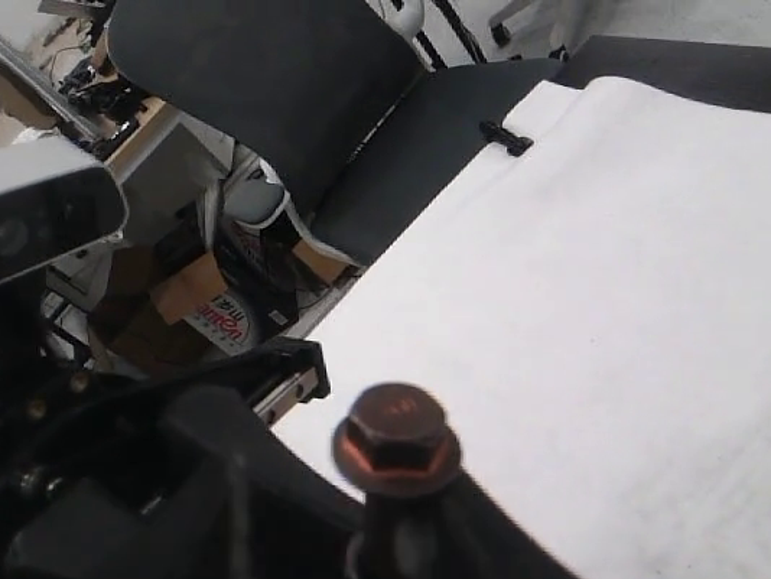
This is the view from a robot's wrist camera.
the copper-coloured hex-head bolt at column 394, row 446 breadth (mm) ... 18
